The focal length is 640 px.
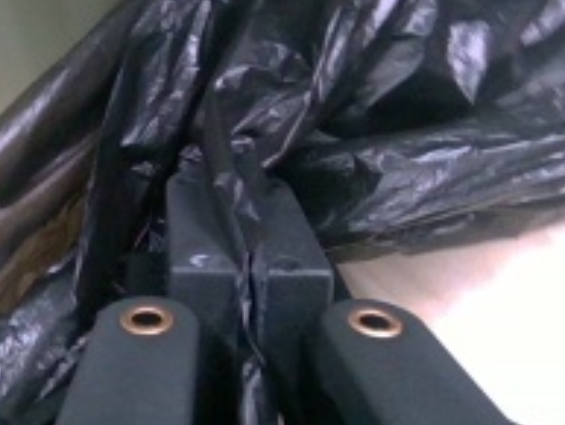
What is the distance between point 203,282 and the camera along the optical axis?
0.08 m

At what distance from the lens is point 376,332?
75mm

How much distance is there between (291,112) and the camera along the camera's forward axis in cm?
11.5

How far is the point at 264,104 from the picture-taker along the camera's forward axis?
0.11 meters

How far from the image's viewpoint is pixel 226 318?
0.08 meters

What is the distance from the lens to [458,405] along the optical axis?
6.5cm

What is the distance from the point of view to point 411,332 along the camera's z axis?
0.07 m

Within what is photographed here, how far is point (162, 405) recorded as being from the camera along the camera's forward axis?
61 millimetres

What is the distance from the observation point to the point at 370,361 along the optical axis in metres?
0.07
